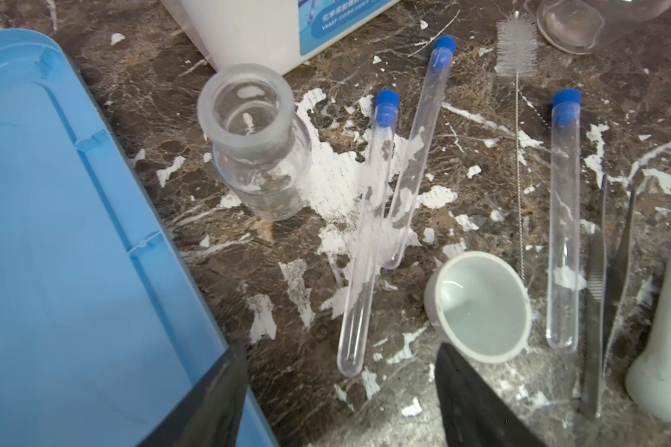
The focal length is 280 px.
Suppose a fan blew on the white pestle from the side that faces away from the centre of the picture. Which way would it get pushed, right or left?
left
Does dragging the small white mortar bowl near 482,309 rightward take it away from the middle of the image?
yes
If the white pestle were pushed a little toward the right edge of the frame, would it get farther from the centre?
yes
